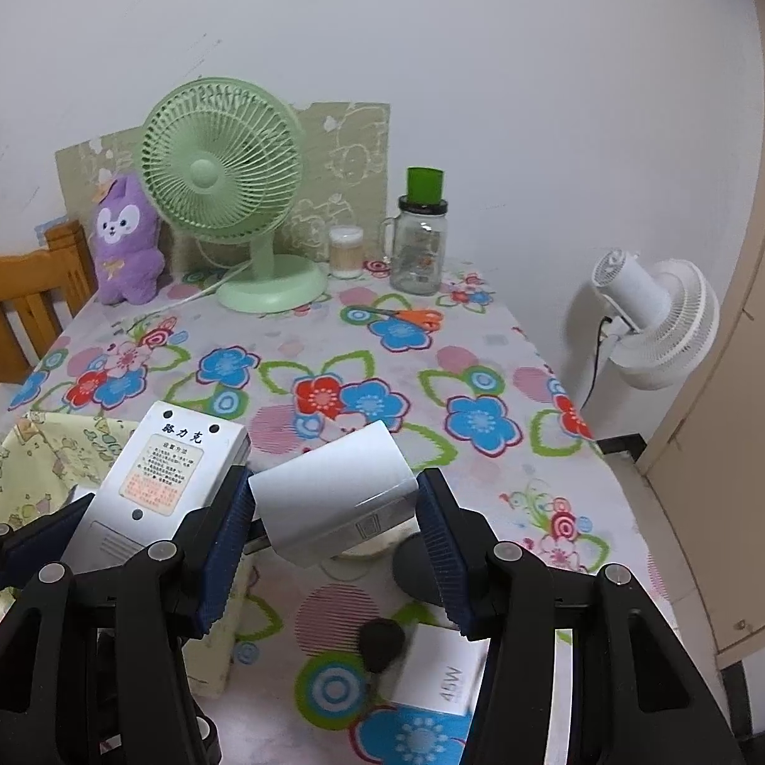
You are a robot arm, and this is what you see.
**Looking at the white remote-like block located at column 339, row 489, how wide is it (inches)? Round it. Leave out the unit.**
2

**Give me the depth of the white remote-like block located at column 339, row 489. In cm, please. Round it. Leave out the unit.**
11

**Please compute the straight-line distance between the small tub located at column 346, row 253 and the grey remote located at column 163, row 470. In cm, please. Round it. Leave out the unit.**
52

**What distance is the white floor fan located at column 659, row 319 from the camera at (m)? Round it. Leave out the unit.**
0.53

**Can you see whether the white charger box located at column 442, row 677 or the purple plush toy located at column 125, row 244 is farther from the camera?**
purple plush toy

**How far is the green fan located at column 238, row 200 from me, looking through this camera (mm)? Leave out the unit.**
396

